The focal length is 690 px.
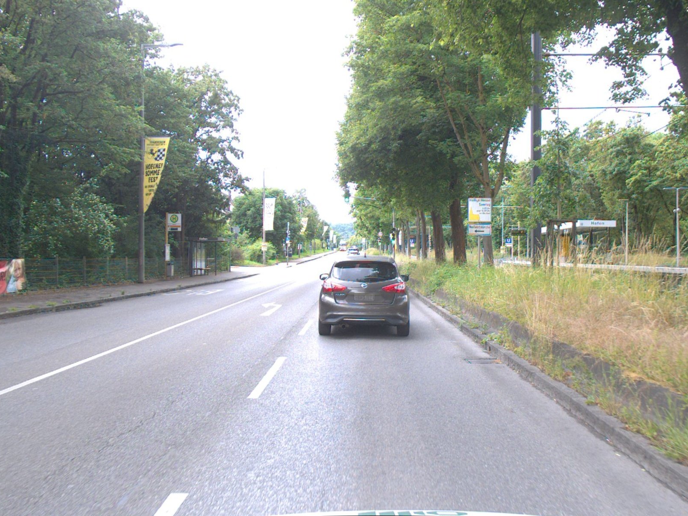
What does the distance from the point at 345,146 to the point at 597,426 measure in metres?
24.3

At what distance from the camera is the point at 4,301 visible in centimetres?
2050

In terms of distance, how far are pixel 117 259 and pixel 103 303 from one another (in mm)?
11174

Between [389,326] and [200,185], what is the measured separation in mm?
36983

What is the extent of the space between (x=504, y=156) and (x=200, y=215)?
2481cm

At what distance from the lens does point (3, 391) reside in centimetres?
788

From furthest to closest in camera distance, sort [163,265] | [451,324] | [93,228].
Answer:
[163,265] > [93,228] > [451,324]

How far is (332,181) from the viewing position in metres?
34.1

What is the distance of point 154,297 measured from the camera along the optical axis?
2621 centimetres

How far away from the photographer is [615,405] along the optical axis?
611cm

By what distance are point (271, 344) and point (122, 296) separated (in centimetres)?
1505

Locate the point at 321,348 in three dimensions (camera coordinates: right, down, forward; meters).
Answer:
(-0.37, 1.43, 11.60)

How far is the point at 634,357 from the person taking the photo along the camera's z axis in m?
6.94

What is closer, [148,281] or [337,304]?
[337,304]

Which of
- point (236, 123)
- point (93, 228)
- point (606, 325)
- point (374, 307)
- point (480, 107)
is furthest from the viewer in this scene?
point (236, 123)

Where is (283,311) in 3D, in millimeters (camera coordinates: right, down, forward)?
(-1641, 1377, 18849)

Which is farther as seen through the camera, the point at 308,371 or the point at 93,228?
the point at 93,228

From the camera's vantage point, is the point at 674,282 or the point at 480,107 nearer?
the point at 674,282

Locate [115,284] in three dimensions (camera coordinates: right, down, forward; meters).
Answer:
(-10.09, 1.11, 31.24)

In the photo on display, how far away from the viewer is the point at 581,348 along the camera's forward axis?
26.3ft

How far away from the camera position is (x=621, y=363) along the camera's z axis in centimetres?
714

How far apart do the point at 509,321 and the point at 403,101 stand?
11.8 m

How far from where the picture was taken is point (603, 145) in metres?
52.1
